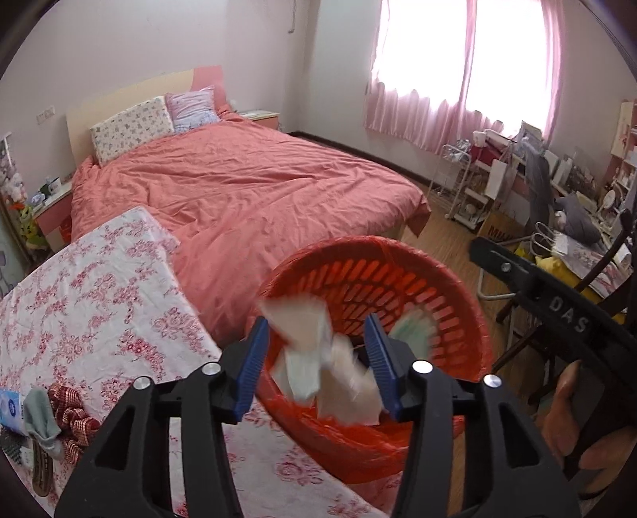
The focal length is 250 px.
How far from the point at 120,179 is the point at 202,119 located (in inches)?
38.08

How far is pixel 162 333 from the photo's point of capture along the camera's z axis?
0.650 feet

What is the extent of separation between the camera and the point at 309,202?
2.751ft

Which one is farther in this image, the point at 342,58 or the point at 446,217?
the point at 342,58

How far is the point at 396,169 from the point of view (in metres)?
2.327

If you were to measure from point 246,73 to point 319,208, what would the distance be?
2.202 meters

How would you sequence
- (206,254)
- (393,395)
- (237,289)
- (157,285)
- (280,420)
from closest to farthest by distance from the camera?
1. (393,395)
2. (280,420)
3. (157,285)
4. (237,289)
5. (206,254)

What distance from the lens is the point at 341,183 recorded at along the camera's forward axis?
97.1cm

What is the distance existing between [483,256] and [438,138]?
2.213 m

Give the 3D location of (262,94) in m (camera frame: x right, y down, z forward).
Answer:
(-0.609, -1.828, 2.222)

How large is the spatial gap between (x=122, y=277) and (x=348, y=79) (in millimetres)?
2773

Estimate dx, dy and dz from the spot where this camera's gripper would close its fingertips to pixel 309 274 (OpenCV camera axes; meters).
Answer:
(-0.010, -0.016, 0.192)

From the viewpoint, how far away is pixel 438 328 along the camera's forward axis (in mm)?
319

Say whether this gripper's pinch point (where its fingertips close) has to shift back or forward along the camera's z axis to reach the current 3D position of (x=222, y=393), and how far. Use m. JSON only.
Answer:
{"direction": "back", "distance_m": 0.061}

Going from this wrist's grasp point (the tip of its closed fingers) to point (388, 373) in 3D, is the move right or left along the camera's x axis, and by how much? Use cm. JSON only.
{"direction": "right", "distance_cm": 2.6}

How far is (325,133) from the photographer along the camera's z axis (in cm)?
266.4

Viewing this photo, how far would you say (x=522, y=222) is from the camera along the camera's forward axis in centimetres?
129.8

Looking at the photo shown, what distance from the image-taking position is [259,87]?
2135 millimetres

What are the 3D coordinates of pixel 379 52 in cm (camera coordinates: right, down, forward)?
(59.9, -200.5, 168.8)

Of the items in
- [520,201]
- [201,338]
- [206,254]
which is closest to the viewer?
[201,338]

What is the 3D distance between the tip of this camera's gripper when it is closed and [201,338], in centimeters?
13.4

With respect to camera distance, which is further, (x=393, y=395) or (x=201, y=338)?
(x=201, y=338)

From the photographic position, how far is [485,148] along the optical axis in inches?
51.70

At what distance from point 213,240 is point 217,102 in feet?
6.179

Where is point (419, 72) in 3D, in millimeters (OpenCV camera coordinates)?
(919, -1697, 1595)

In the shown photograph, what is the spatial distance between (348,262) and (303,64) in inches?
121.34

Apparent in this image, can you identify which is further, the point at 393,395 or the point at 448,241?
the point at 448,241
